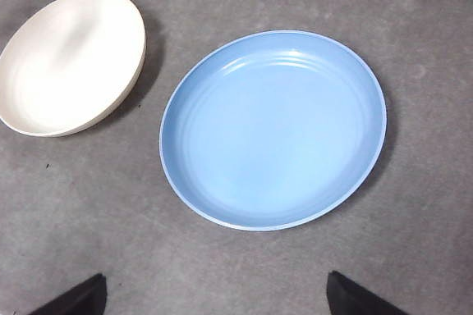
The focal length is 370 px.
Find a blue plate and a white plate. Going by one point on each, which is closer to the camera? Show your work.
Blue plate: pixel (273, 126), depth ≈ 35.0 cm
White plate: pixel (71, 65), depth ≈ 44.8 cm
Depths: 35.0 < 44.8
Closer to the camera: blue plate
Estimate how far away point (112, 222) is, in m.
0.364
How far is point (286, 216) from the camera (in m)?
0.310
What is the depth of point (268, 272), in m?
0.308
